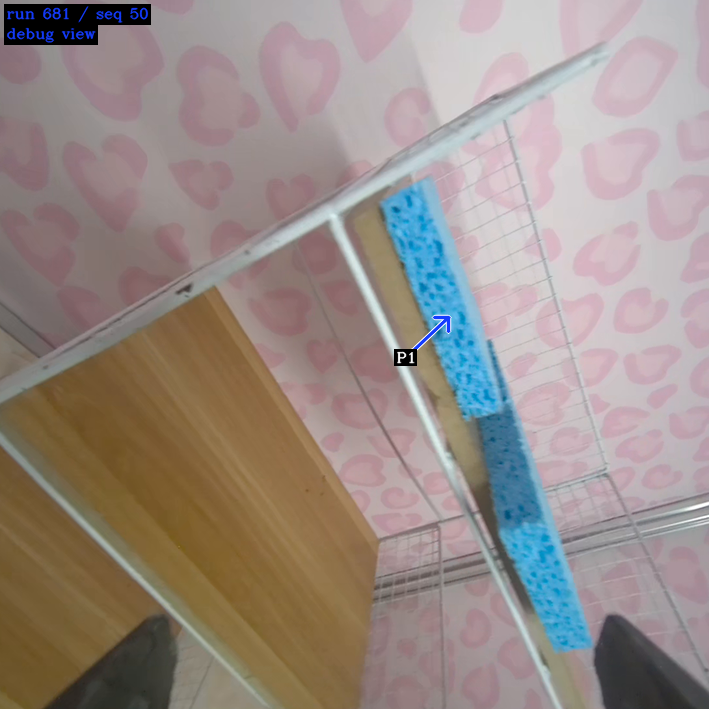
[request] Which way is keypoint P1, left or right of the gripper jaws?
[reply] right
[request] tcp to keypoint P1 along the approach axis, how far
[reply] 74 millimetres
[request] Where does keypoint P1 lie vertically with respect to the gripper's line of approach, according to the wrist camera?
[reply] up 44 millimetres
